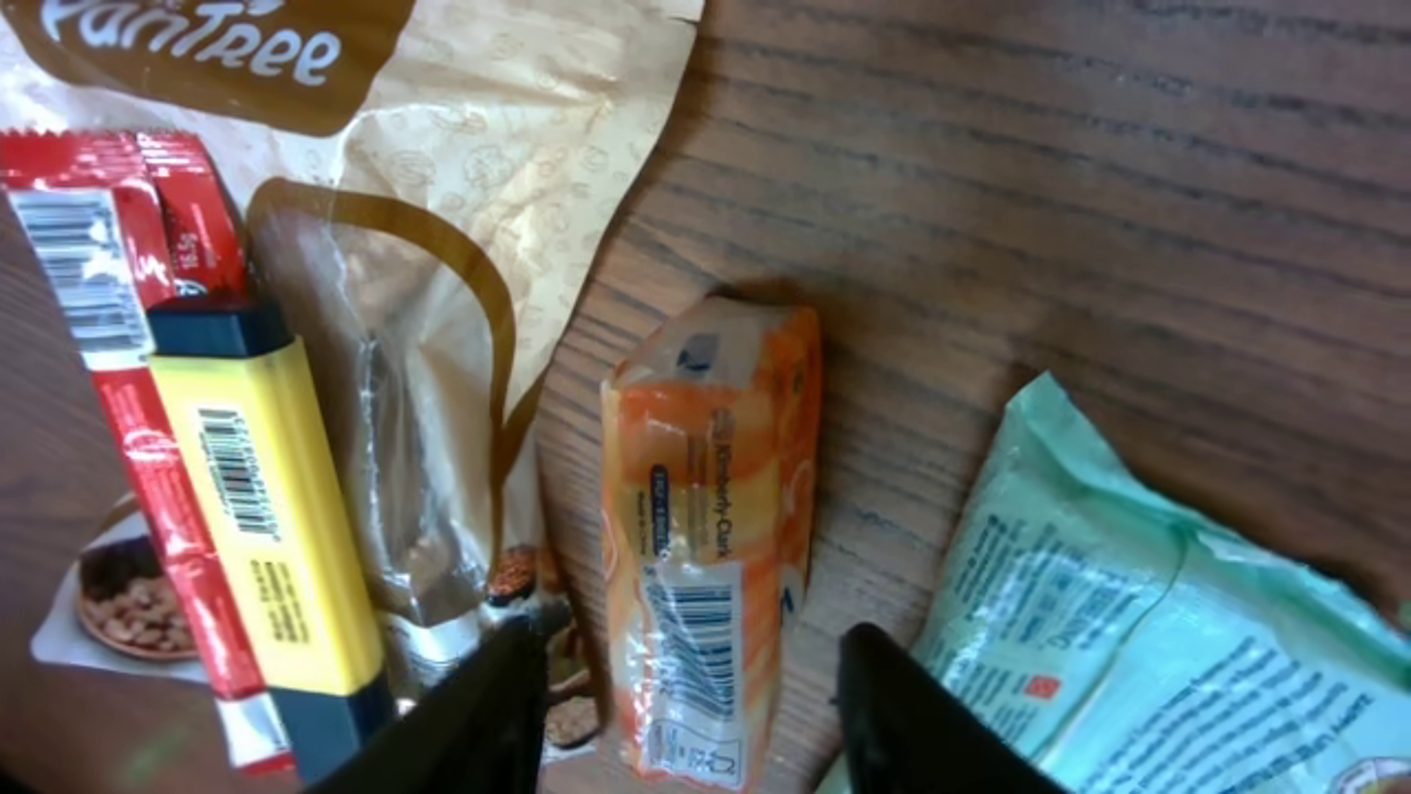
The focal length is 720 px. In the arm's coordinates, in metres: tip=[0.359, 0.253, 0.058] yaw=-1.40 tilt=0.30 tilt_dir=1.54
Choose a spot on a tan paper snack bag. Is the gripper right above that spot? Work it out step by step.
Tan paper snack bag: at (508, 199)
Spot straight below the gripper: (722, 603)
Offset right in the image ≈ -0.049 m
Offset up in the image ≈ 0.053 m
Image right, in the arm's axes = (cos(yaw), sin(yaw)) = (cos(-1.40), sin(-1.40)) = (0.170, -0.985)
Image up, in the arm's axes = (-sin(yaw), cos(yaw)) = (0.985, 0.170)
Move = offset right * image right + offset up * image up = -0.049 * (0.170, -0.985) + 0.053 * (0.985, 0.170) = (0.044, 0.057) m
New position = tip + move = (0.359, 0.253) + (0.044, 0.057) = (0.403, 0.310) m
Distance to move = sqrt(0.044^2 + 0.057^2) = 0.072 m
Lined up (within 0.02 m)? 0.072 >= 0.02, so no
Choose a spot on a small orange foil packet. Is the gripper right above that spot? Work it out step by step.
Small orange foil packet: at (711, 508)
Spot straight below the gripper: (722, 603)
Offset right in the image ≈ -0.003 m
Offset up in the image ≈ 0.015 m
Image right, in the arm's axes = (cos(yaw), sin(yaw)) = (cos(-1.40), sin(-1.40)) = (0.170, -0.985)
Image up, in the arm's axes = (-sin(yaw), cos(yaw)) = (0.985, 0.170)
Move = offset right * image right + offset up * image up = -0.003 * (0.170, -0.985) + 0.015 * (0.985, 0.170) = (0.014, 0.006) m
New position = tip + move = (0.359, 0.253) + (0.014, 0.006) = (0.373, 0.259) m
Distance to move = sqrt(0.014^2 + 0.006^2) = 0.015 m
Lined up (within 0.02 m)? 0.015 < 0.02, so yes
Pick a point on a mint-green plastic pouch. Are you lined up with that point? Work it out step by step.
Mint-green plastic pouch: at (1125, 596)
Spot straight below the gripper: (722, 603)
Offset right in the image ≈ 0.058 m
Offset up in the image ≈ -0.003 m
Image right, in the arm's axes = (cos(yaw), sin(yaw)) = (cos(-1.40), sin(-1.40)) = (0.170, -0.985)
Image up, in the arm's axes = (-sin(yaw), cos(yaw)) = (0.985, 0.170)
Move = offset right * image right + offset up * image up = 0.058 * (0.170, -0.985) + (-0.003) * (0.985, 0.170) = (0.007, -0.058) m
New position = tip + move = (0.359, 0.253) + (0.007, -0.058) = (0.366, 0.195) m
Distance to move = sqrt(0.007^2 + (-0.058)^2) = 0.058 m
Lined up (within 0.02 m)? 0.058 >= 0.02, so no
